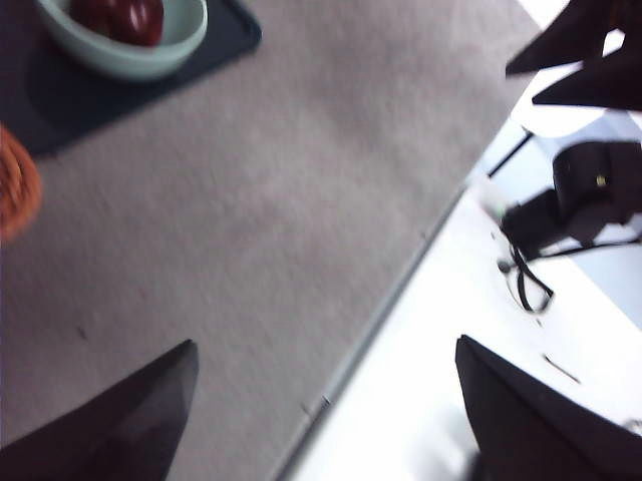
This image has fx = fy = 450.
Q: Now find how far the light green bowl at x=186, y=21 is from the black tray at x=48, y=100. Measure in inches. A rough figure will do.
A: 5
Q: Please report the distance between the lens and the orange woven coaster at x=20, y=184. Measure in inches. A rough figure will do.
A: 9
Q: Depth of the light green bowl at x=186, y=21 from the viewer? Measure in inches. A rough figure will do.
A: 15
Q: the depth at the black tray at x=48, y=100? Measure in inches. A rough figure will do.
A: 13
